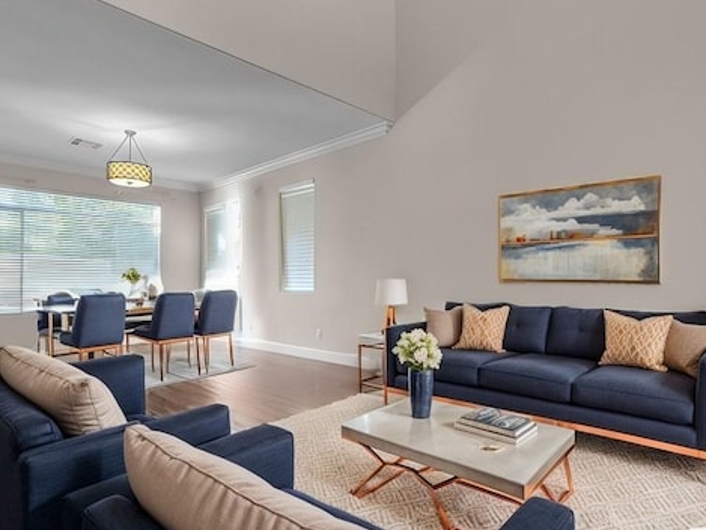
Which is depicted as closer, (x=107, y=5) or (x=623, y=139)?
(x=107, y=5)

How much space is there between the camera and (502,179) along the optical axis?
4048 millimetres

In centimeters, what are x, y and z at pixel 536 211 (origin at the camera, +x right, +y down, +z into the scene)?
(160, -46, 383)

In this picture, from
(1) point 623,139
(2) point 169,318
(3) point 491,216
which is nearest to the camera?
(1) point 623,139

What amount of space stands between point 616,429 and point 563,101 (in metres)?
2.59

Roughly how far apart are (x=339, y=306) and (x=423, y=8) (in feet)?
11.2

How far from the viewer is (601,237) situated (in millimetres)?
3491

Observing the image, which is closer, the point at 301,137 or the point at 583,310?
the point at 583,310

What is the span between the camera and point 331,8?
166 inches

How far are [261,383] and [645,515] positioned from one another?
134 inches

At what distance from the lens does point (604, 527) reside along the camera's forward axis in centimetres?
196

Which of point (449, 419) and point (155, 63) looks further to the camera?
point (155, 63)

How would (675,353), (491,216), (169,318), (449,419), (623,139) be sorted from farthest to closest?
(169,318) → (491,216) → (623,139) → (675,353) → (449,419)

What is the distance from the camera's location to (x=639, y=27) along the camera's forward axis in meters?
3.34

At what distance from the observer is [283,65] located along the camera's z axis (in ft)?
12.3

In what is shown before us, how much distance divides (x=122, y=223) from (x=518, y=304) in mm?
6213

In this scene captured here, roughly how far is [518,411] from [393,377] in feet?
3.44

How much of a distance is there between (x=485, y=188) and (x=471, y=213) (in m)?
0.26

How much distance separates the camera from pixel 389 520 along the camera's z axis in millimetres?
2037

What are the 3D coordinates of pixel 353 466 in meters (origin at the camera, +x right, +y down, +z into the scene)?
(0.00, 1.19, 2.61)

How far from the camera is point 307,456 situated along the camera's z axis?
2736mm

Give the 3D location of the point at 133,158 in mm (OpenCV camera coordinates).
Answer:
(-3001, -1449, 6093)

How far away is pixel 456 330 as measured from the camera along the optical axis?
380 centimetres
